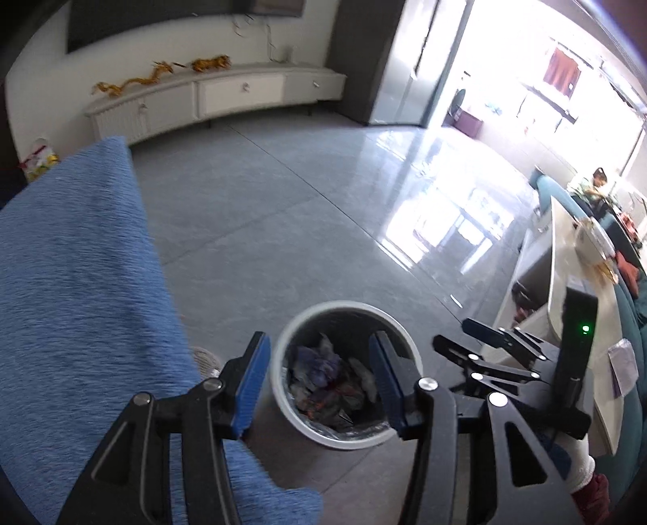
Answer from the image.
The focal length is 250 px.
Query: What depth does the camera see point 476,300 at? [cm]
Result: ~82.4 centimeters
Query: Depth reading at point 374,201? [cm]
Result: ~105.6 centimeters
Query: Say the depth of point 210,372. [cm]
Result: ~47.0 centimeters
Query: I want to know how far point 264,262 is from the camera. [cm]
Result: ~75.2 centimeters
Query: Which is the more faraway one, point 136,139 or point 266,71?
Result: point 266,71
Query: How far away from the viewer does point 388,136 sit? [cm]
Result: ~164.8 centimeters
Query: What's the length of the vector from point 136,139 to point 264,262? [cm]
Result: ~107.3 centimeters
